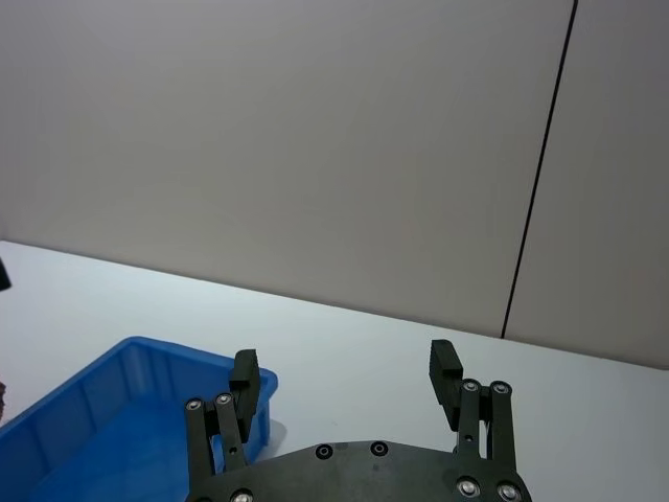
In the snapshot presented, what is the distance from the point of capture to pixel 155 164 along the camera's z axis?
25.20 inches

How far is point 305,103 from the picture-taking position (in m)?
0.535

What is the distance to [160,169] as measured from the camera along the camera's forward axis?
642 millimetres

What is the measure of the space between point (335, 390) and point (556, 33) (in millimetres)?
455

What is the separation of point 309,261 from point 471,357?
10.40 inches

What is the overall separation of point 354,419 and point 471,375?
16.2cm

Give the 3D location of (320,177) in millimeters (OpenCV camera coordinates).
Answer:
(-16, -102, 568)

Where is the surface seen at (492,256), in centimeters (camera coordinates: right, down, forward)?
(21.1, 0.7, 54.0)

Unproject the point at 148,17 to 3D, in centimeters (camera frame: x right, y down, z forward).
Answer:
(-24.8, -31.7, 55.1)

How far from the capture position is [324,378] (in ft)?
1.609

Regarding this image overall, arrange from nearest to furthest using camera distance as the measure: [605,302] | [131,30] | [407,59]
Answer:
[407,59]
[605,302]
[131,30]

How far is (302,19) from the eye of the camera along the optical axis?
0.497 metres

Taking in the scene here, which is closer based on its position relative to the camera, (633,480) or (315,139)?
(633,480)

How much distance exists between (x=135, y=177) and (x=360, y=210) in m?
0.374

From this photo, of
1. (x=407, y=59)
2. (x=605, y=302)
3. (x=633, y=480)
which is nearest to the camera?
(x=633, y=480)

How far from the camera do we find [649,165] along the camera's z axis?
0.445 m

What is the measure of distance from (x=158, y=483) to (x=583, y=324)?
0.526 metres

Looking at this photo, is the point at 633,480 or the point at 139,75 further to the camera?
the point at 139,75

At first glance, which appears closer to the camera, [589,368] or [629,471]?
[629,471]

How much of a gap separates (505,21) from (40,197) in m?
0.794

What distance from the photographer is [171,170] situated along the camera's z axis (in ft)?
2.087

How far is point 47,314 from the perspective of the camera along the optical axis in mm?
597

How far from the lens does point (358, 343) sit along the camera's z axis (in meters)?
0.553
